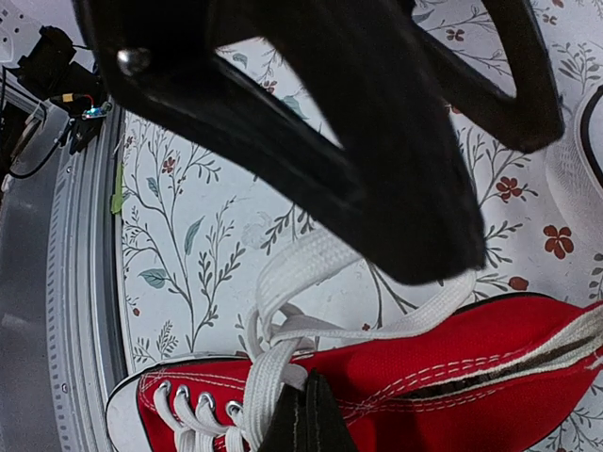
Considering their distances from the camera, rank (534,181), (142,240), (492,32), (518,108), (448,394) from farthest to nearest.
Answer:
(142,240)
(492,32)
(534,181)
(448,394)
(518,108)

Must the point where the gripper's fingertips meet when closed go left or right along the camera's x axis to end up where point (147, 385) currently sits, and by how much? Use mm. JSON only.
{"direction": "left", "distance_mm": 80}

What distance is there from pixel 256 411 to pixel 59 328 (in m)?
0.314

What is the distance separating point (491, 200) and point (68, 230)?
40.0 cm

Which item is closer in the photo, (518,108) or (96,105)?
(518,108)

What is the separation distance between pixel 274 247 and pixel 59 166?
41.5 centimetres

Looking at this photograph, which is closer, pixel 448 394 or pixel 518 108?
pixel 518 108

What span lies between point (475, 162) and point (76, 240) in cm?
36.6

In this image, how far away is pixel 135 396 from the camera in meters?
0.136

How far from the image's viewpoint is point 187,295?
0.649ft

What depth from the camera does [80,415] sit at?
21.4 centimetres

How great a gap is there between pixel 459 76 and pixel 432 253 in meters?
0.063

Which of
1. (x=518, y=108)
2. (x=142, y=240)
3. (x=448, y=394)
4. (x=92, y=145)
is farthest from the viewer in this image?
(x=92, y=145)

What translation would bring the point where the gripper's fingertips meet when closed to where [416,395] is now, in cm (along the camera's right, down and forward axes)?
(3.9, 0.8, 0.3)

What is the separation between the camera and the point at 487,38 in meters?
0.161

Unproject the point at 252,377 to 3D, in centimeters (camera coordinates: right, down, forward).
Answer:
(-1.3, 4.1, 8.0)

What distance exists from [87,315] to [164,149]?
6.75 inches

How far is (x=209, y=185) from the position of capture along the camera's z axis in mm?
219

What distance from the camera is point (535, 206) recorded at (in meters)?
0.126

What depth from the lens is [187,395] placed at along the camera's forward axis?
0.118 m

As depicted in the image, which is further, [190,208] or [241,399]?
[190,208]

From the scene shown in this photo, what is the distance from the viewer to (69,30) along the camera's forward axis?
1.461 ft

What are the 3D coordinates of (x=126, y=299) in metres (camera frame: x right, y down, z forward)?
(-0.140, 0.060, 0.224)

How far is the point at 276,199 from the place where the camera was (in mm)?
190

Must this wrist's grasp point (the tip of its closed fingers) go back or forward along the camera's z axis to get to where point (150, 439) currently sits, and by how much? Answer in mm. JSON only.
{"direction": "forward", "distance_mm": 33}

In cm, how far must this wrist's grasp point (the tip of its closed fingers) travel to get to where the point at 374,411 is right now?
3.0

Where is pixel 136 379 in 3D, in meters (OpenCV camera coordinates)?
(-0.092, 0.086, 0.147)
